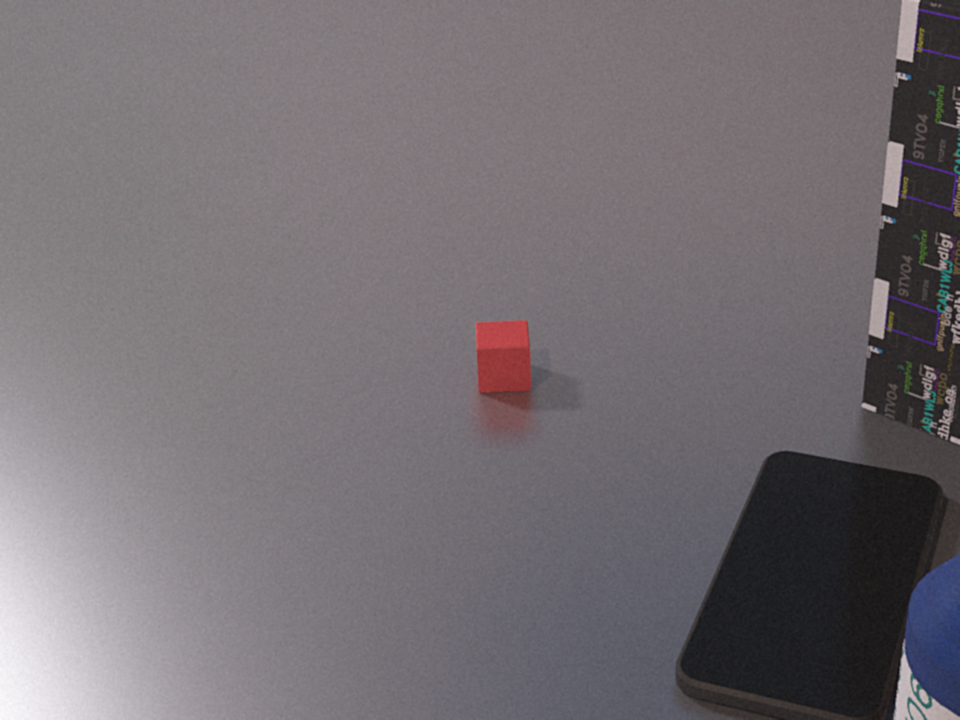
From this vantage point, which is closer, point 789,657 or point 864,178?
point 789,657

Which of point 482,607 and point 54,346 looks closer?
point 482,607

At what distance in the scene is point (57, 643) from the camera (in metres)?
0.622

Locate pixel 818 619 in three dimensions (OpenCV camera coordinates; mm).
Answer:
(125, 96, 605)

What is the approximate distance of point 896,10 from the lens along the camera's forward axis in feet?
3.879

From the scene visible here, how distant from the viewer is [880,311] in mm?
710

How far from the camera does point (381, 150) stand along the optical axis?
3.293ft

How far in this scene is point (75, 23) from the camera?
1224 mm

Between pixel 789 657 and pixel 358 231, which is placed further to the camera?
pixel 358 231

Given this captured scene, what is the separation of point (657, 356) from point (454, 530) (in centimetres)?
16.3

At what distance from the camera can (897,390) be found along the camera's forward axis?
72.1 cm

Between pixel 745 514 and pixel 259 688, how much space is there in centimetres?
20.7

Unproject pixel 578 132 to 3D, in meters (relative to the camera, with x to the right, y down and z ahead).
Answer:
(0.061, -0.141, 1.016)

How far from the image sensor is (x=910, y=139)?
2.179 feet

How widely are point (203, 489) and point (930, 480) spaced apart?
1.006ft

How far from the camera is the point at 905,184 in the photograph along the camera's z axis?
0.675 meters

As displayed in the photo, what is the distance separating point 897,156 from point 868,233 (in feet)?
0.714

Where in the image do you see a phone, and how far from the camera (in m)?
(813, 591), 0.618 m
